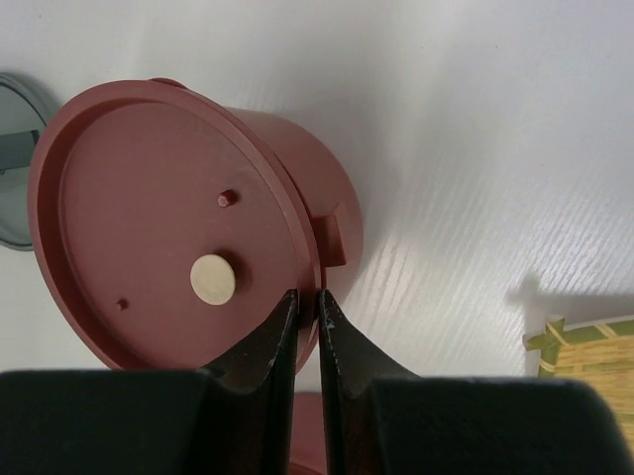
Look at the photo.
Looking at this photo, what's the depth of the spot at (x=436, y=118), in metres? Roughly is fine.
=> Roughly 0.21 metres.
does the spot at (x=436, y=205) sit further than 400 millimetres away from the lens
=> no
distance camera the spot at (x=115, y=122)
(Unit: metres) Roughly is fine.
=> Close to 0.16 metres.
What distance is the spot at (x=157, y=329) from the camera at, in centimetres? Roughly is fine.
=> It's about 19 centimetres away.
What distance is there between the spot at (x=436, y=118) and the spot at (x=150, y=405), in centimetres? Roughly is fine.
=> Approximately 21 centimetres.
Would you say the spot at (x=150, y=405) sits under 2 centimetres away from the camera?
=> no
